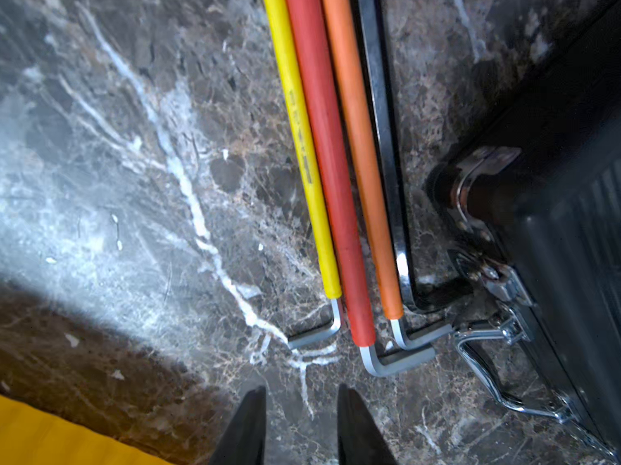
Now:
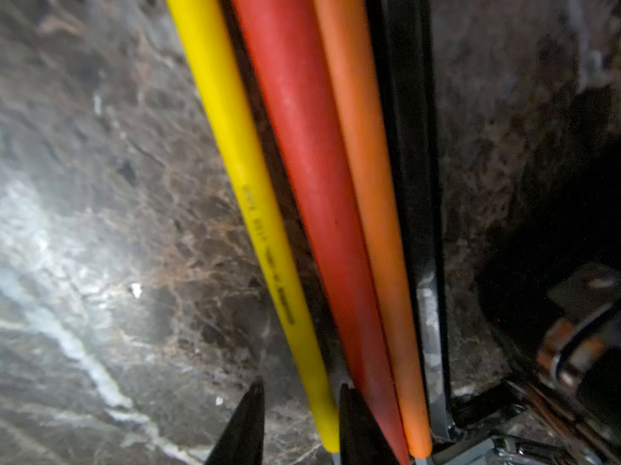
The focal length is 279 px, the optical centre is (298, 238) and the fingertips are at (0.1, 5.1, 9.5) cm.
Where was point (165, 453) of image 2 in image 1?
[223, 284]
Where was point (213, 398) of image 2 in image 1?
[257, 243]
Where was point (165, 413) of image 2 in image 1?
[227, 249]
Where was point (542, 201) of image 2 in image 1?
[463, 131]
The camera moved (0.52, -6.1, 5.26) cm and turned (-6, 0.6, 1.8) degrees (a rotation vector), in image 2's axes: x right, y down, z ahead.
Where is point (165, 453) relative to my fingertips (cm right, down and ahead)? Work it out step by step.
Match in image 1: (223, 284)
Lens distortion: small
Without the rotation = (223, 284) rotated by (6, -0.6, -1.8) degrees = (222, 257)
Parallax in y = 257 - 453 = -196 px
Pixels from centre = 257 - 238 = 19 px
Depth = (focal length · move down - pixels from centre · move ahead) / parallax = (279 · (-6.1) - 19 · 5.26) / (-196) = (-1701.9 - 99.94) / (-196) = -1801.84 / (-196) = 9.2 cm
Right of the camera ≈ -4.4 cm
Down from the camera ≈ 6.6 cm
Offset = (right, down, depth) - fingertips = (-4.4, 6.6, 9.2) - (0.1, 5.1, 9.5) = (-4.5, 1.5, -0.3) cm
If I closed now, would that point be between the fingertips? maybe
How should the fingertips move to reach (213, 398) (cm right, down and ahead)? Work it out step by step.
Match in image 1: (257, 243)
Lens distortion: small
Without the rotation = (257, 243) rotated by (6, -0.6, -1.8) degrees = (254, 215)
Parallax in y = 215 - 398 = -183 px
Pixels from centre = 215 - 238 = -23 px
Depth = (focal length · move down - pixels from centre · move ahead) / parallax = (279 · (-6.1) - (-23) · 5.26) / (-183) = (-1701.9 - (-120.98)) / (-183) = -1580.92 / (-183) = 8.6 cm
Right of the camera ≈ -2.6 cm
Down from the camera ≈ 4.6 cm
Offset = (right, down, depth) - fingertips = (-2.6, 4.6, 8.6) - (0.1, 5.1, 9.5) = (-2.7, -0.5, -0.9) cm
If I closed now, would that point be between the fingertips? maybe
